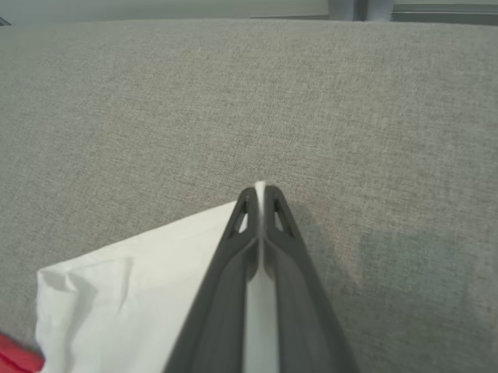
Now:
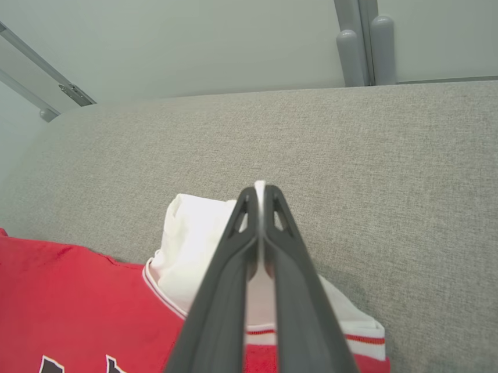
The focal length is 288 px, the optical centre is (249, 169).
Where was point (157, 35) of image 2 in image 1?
out of view
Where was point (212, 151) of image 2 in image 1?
[115, 140]
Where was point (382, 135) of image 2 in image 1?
[418, 144]
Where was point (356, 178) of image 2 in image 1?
[366, 236]
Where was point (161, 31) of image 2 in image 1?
out of view
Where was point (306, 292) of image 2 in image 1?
on the gripper
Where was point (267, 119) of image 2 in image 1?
[208, 84]
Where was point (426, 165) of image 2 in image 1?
out of view
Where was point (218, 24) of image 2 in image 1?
out of view
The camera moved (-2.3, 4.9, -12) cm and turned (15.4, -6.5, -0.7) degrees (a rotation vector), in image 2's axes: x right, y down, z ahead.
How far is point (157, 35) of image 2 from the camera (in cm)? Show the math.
Match in image 1: out of view, so can't triangulate
Estimated depth ≈ 67.9 cm
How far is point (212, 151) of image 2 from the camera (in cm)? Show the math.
Match in image 1: (115, 140)
Lens distortion: small
Corrected for the turn = (115, 140) rotated by (-15.4, 6.5, 0.7) degrees = (152, 216)
Shift in y = 216 - 151 = 65 px
Pixels from centre = 216 - 169 = 47 px
Depth = (focal length · move down - pixels from centre · move ahead) / shift = (288 · 4.9 - 47 · (-12)) / 65 = (1411.2 - (-564)) / 65 = 1975.2 / 65 = 30.4 cm
